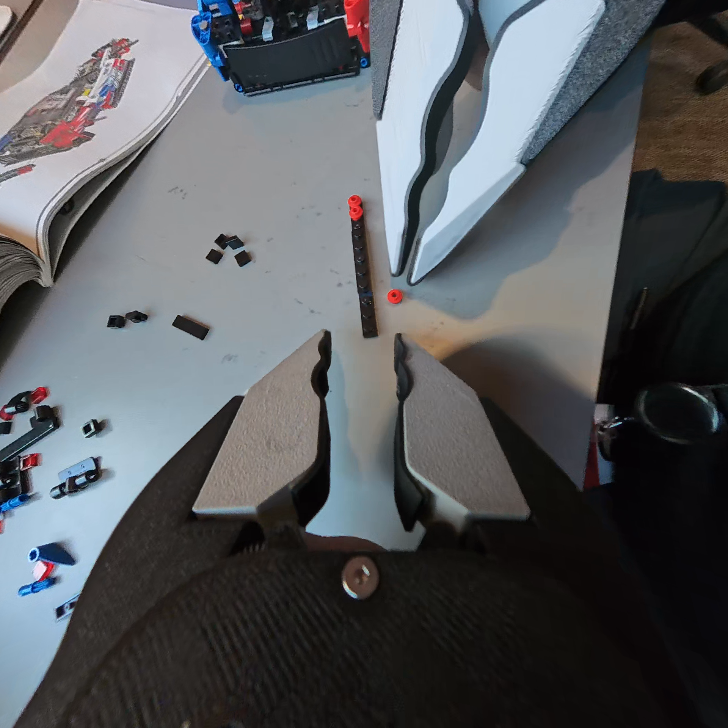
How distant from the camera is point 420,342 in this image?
0.517 ft

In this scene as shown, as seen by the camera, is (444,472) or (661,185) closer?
(444,472)

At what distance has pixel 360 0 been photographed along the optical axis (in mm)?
175

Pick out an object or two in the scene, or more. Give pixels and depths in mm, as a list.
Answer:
- grey worktop (252, 189): 207 mm
- long black studded plate (363, 272): 167 mm
- loose red stud (394, 296): 165 mm
- instruction book (79, 118): 252 mm
- partly built model (283, 47): 196 mm

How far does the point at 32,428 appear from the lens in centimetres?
19.2

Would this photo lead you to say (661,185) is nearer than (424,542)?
No

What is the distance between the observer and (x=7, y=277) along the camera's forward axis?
0.199m

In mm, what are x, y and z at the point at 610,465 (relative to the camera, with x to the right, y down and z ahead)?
(161, 66, 199)

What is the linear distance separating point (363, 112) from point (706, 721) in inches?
16.33

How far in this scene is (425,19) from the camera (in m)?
0.106

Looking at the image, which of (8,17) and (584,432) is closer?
(584,432)

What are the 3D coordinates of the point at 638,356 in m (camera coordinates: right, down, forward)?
(0.177, -0.005, 0.198)

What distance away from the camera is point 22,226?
8.27 inches

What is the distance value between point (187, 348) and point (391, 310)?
0.125 m

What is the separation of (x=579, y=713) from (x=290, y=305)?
17.5 cm

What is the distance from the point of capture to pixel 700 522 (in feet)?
0.472

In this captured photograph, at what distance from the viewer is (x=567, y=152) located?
16.7 cm

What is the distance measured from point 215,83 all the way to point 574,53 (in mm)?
268
